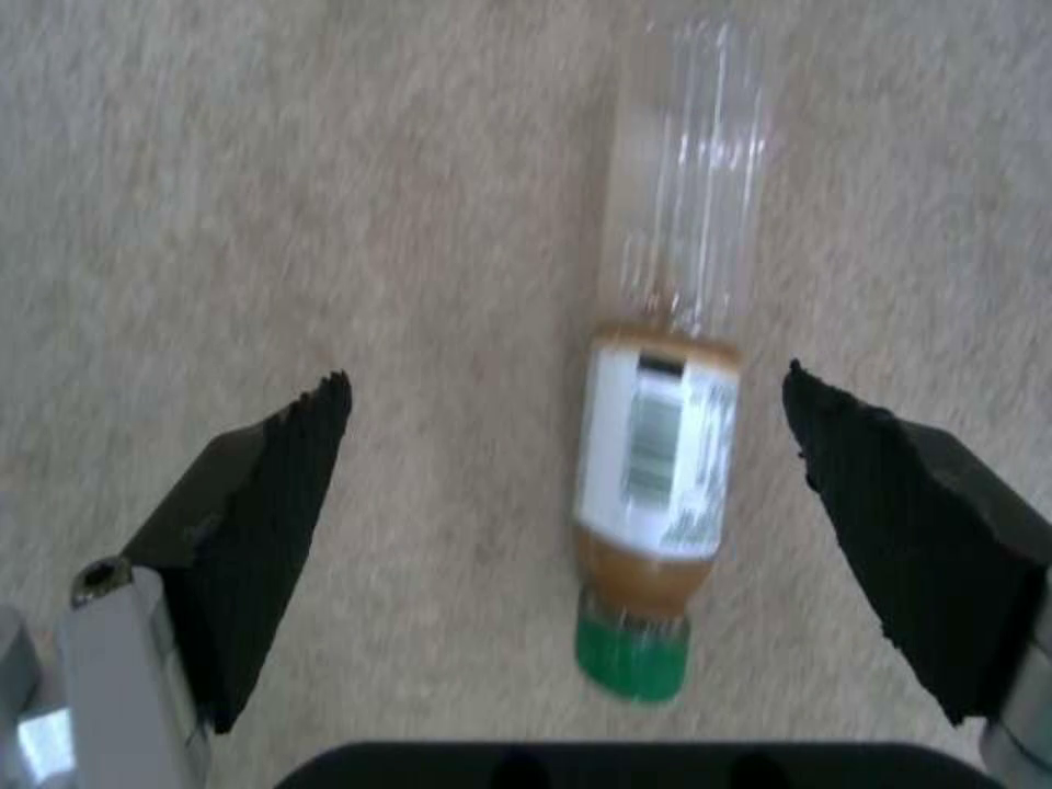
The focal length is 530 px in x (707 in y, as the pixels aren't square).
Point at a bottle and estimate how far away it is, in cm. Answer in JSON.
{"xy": [692, 129], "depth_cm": 20.3}
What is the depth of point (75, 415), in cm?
21.2
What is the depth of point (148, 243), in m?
0.209
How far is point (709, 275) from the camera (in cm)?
20.4
